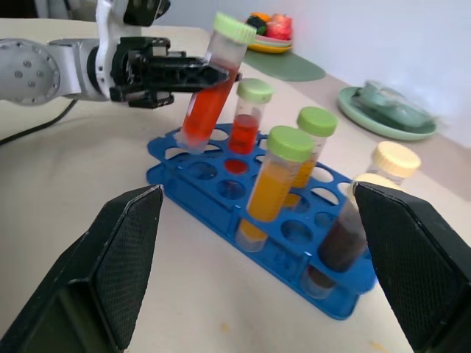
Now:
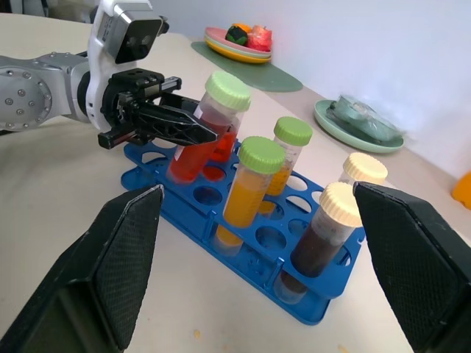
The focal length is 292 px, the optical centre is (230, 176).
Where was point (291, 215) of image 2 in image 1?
[318, 208]
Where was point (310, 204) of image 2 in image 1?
[337, 196]
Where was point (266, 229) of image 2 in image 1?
[292, 222]
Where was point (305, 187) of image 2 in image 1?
[331, 179]
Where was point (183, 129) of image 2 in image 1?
moved
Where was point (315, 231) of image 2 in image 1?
[342, 224]
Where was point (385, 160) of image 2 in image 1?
[417, 148]
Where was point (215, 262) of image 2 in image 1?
[241, 256]
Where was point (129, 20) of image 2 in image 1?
moved
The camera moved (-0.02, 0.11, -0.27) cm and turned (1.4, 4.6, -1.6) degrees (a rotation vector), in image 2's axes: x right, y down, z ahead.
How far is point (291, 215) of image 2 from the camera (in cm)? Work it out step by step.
In image 1: (318, 208)
Lens distortion: small
Without the rotation = (318, 208) rotated by (-1.4, -4.6, 1.6) degrees = (292, 217)
Parallax in y = 217 - 215 = 2 px, too small to triangulate
Estimated depth ≈ 27.6 cm
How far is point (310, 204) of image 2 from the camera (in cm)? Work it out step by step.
In image 1: (337, 196)
Lens distortion: small
Without the rotation = (337, 196) rotated by (-1.4, -4.6, 1.6) degrees = (311, 205)
Parallax in x = 311 - 310 = 1 px, too small to triangulate
Estimated depth ≈ 29.8 cm
